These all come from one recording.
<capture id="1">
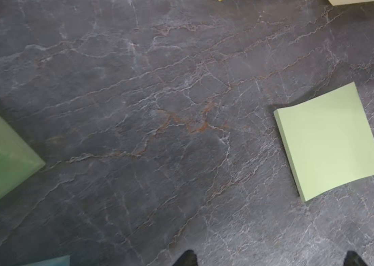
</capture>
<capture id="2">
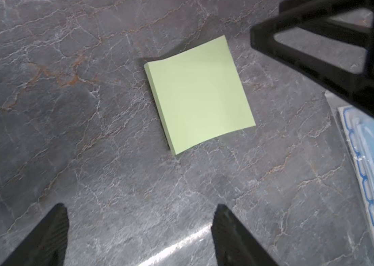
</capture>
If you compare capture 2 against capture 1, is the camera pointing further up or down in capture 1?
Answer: up
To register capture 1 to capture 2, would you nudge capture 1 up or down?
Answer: up
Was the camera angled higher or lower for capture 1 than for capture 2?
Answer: higher
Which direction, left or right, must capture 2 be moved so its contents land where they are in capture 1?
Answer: right
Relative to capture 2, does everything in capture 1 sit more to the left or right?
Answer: right
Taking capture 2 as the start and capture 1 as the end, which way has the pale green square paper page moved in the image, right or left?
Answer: right
